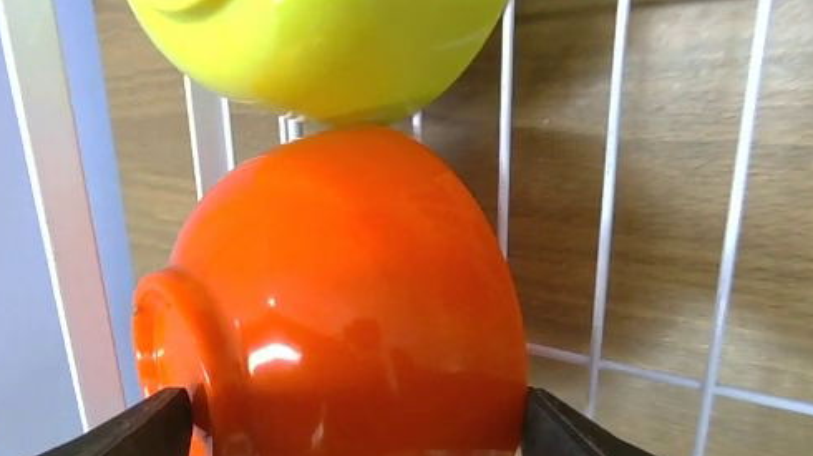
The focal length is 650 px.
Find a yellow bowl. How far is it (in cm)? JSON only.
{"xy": [322, 19], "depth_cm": 12.8}
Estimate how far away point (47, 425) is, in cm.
41.5
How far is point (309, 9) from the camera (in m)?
0.127
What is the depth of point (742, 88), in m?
0.158
